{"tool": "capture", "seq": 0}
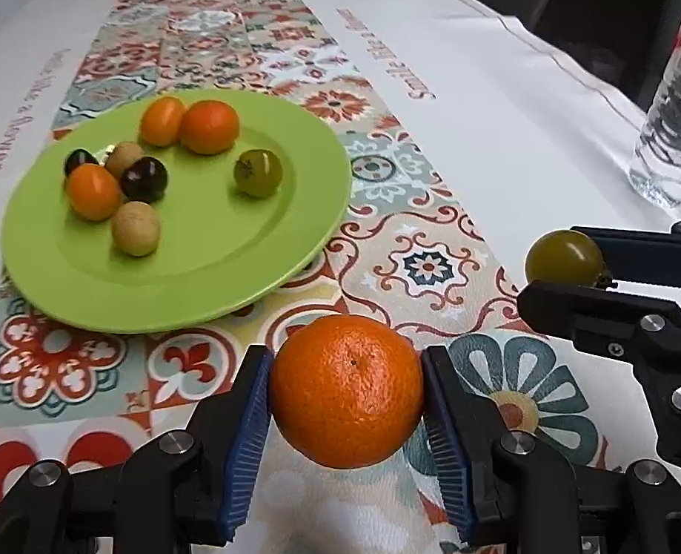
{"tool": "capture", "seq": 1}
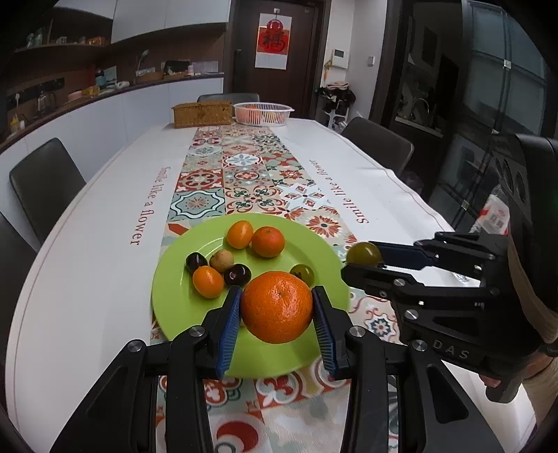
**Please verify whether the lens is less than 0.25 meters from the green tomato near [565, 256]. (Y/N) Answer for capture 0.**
Y

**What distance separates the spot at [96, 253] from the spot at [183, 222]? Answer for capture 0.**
0.054 meters

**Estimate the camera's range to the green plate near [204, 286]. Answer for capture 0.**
0.207 meters

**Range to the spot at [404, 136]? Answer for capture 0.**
0.325 meters

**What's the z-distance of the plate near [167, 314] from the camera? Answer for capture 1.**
0.181 meters

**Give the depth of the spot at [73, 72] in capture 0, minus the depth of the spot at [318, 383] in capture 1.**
0.244 meters

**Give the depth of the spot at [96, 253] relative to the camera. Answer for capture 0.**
0.229 meters

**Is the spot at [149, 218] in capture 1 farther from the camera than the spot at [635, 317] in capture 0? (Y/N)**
Y

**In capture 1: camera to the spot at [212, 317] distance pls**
0.089 meters

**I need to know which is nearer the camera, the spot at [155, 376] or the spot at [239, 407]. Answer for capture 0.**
the spot at [239, 407]

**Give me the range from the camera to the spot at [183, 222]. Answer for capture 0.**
0.249 meters

